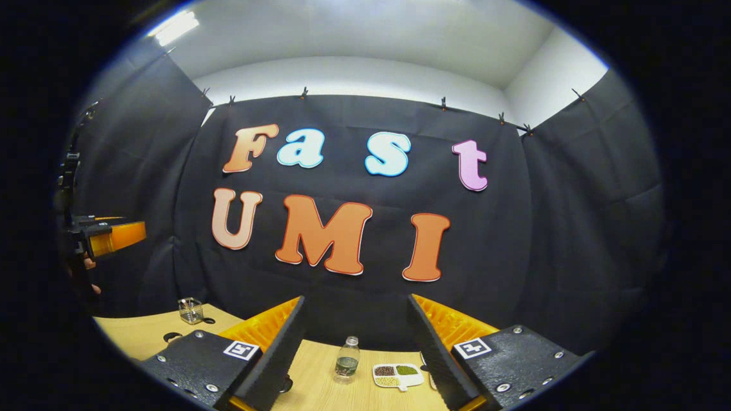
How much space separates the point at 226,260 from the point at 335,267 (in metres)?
0.460

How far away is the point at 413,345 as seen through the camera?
62.3 cm

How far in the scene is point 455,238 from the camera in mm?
696

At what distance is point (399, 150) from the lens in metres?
0.760

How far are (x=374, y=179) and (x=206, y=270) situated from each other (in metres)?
0.816

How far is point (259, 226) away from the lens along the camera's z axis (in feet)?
2.380

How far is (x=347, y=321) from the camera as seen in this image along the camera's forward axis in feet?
2.126

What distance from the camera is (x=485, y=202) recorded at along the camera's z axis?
71.8 centimetres

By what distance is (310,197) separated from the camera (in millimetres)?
740

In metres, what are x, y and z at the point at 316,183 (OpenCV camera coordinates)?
(-0.176, -0.096, 0.751)

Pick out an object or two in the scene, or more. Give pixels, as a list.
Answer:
- small clear bottle (346, 360)
- white divided dish (397, 374)

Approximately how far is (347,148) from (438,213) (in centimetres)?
42.9

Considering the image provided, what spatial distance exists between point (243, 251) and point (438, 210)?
2.474 ft

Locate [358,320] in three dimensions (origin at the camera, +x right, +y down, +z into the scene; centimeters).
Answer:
(-1.9, 46.2, 64.8)

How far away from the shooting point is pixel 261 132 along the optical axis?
0.806m
